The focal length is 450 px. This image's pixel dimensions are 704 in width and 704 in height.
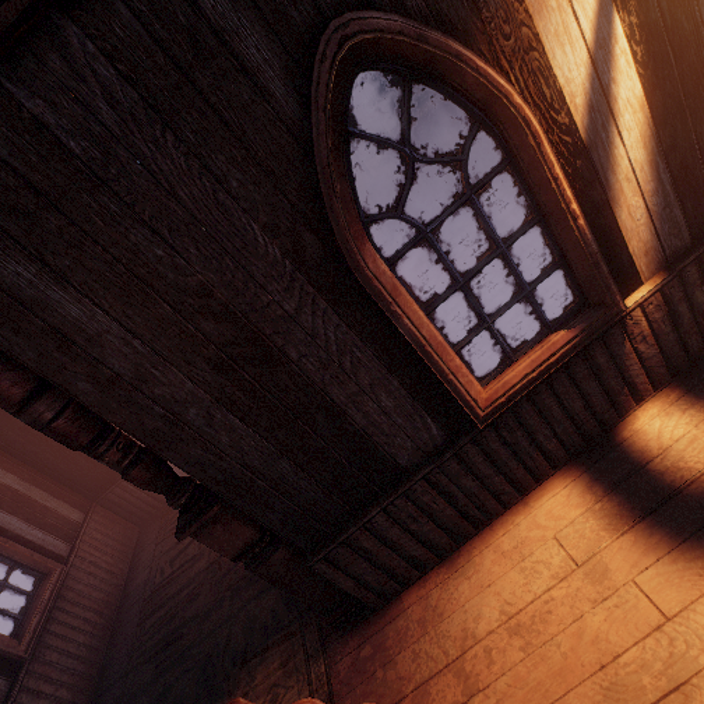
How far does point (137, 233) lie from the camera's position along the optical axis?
6.93ft

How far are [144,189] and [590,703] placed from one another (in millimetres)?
3374

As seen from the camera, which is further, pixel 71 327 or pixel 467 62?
pixel 71 327

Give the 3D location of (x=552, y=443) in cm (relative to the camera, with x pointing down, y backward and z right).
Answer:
(67, -315, 146)

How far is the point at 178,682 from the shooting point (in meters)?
4.31

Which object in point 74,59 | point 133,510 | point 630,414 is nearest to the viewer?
point 74,59

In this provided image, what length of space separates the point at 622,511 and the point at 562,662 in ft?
3.21

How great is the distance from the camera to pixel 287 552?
310 centimetres

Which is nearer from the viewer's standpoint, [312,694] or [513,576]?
[513,576]

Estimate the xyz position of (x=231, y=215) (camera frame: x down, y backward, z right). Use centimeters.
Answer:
(-64, -217, -57)

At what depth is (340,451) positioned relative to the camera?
2832 millimetres

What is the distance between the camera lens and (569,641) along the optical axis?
2.50 meters

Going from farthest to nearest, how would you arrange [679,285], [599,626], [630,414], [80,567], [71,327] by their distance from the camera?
1. [80,567]
2. [630,414]
3. [679,285]
4. [599,626]
5. [71,327]

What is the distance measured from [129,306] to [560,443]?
2.91 metres

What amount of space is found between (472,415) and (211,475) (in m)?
1.66

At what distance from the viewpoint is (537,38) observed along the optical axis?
7.00 feet

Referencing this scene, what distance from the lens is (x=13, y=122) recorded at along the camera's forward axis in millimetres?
1869

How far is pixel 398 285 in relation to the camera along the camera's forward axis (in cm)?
242

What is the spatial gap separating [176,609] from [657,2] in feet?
21.5

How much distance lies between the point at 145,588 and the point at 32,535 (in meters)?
1.61

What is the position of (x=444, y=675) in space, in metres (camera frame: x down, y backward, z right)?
(2.10, -2.81, 0.61)

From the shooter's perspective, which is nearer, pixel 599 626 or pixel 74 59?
pixel 74 59

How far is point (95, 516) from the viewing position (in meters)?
6.91
